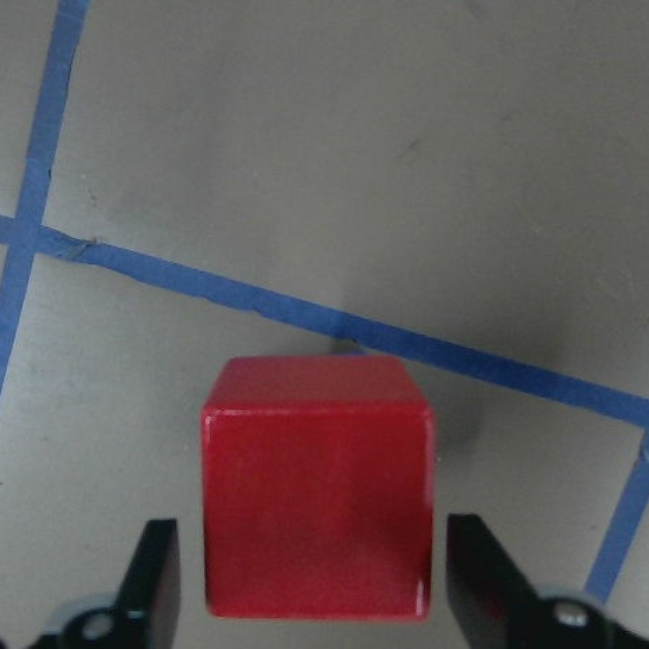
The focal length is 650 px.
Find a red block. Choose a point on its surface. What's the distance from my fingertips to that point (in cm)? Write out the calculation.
Where the fingertips would meet: at (310, 547), depth: about 16.0 cm
Red block: at (318, 445), depth: about 12.9 cm
Ahead = object depth - fingertip depth = 12.9 - 16.0 = -3.1 cm
Right of the fingertips: about -0.1 cm
Down from the fingertips: about -3.2 cm
Straight-line distance = sqrt(ahead^2 + right^2 + down^2) = sqrt((-3.1)^2 + (-0.1)^2 + (-3.2)^2) = 4.5 cm
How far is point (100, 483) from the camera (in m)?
0.245
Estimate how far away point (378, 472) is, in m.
0.132
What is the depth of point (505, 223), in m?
0.223
